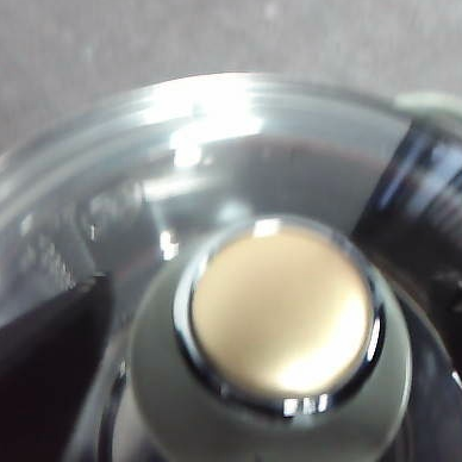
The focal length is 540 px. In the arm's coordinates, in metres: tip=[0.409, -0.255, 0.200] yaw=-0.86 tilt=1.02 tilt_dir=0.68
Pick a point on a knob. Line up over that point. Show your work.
Knob: pixel (282, 320)
Spot straight below the gripper: (272, 286)
Gap right in the image ≈ 0.002 m
Gap up in the image ≈ -0.013 m
Image right, in the arm's axes = (cos(yaw), sin(yaw)) = (cos(-0.86), sin(-0.86)) = (0.652, -0.758)
Image up, in the arm's axes = (-sin(yaw), cos(yaw)) = (0.758, 0.652)
Move = gap right × image right + gap up × image up = 0.002 × (0.652, -0.758) + (-0.013) × (0.758, 0.652) = (-0.009, -0.010) m
New position = tip + move = (0.409, -0.255) + (-0.009, -0.010) = (0.400, -0.265) m
Length of the move = √((-0.009)² + (-0.010)²) = 0.013 m
Lined up to begin with (within 0.02 m)? 0.013 < 0.02, so yes
